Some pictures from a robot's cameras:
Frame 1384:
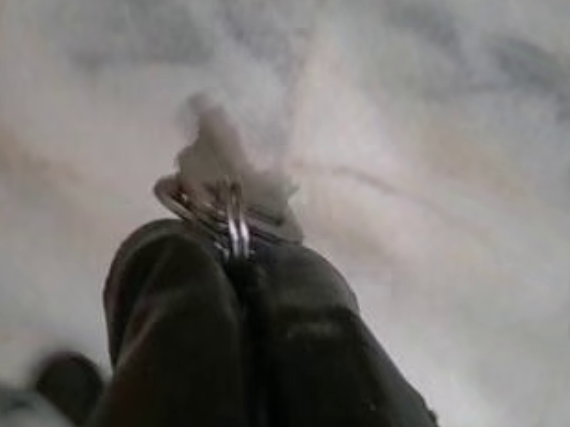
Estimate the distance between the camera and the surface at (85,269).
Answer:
61.9 cm
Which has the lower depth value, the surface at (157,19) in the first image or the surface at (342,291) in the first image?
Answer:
The surface at (342,291) in the first image
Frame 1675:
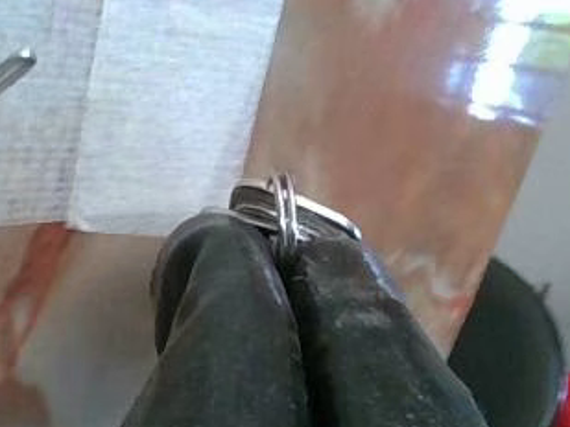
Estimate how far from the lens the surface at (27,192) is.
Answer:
10.4 cm
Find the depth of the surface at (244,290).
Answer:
8.0 cm
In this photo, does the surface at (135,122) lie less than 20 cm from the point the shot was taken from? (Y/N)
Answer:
Y
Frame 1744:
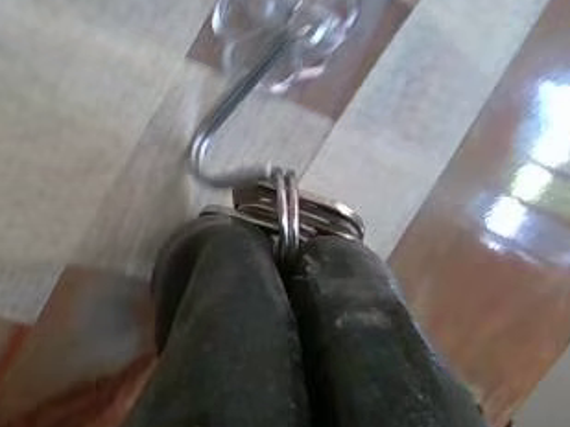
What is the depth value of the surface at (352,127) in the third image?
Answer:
12.7 cm
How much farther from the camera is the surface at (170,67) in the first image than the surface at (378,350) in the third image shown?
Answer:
57.2 cm
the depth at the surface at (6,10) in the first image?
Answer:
62.3 cm
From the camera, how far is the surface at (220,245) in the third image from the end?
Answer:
8.7 cm
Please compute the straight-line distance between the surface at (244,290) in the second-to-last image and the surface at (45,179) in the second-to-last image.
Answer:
4.2 cm
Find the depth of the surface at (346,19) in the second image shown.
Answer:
14.5 cm
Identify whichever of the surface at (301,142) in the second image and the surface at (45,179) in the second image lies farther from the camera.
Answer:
The surface at (301,142) in the second image
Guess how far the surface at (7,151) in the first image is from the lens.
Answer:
61.7 cm
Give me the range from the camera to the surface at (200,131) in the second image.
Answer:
12.5 cm
